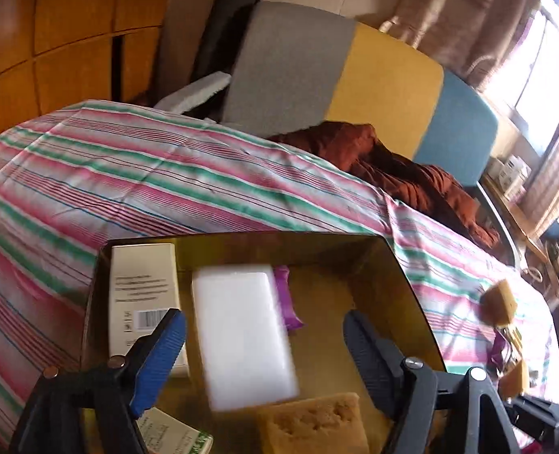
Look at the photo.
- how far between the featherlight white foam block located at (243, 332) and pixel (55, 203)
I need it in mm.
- around 296 mm
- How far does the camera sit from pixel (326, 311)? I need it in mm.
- around 234 mm
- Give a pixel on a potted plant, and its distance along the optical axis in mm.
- I can't see the potted plant here.
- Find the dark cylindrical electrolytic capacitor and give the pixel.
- This image doesn't seem to have a dark cylindrical electrolytic capacitor in it.
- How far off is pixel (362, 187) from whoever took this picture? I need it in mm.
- around 416 mm
